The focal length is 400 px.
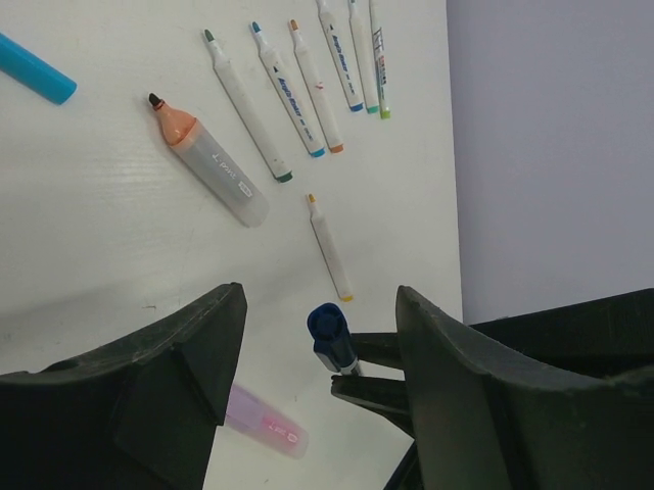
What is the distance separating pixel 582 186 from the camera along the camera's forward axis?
2.074ft

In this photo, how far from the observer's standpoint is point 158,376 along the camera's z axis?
0.08 m

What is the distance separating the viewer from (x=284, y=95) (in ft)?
0.99

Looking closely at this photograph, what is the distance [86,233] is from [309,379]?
0.21 meters

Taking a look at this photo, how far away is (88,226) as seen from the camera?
0.19 metres

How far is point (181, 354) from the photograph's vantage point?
0.09 m

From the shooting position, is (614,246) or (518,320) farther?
(614,246)

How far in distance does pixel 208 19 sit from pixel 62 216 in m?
0.15

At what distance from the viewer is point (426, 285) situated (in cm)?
57.6

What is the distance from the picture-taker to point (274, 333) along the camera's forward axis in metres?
0.30

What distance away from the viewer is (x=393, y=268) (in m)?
0.48

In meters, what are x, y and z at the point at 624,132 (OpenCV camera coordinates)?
(0.438, -0.174, 0.589)

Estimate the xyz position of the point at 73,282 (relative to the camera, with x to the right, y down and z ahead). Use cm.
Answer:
(-12.0, 1.6, 18.4)

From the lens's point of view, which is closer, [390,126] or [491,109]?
[390,126]

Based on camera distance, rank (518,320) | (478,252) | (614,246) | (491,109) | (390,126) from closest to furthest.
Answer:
(518,320), (390,126), (614,246), (491,109), (478,252)

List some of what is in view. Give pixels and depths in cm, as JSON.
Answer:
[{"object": "uncapped orange highlighter", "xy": [209, 161], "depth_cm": 23.4}]

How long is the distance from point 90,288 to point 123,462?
14.3 centimetres

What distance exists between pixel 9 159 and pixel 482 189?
693 millimetres
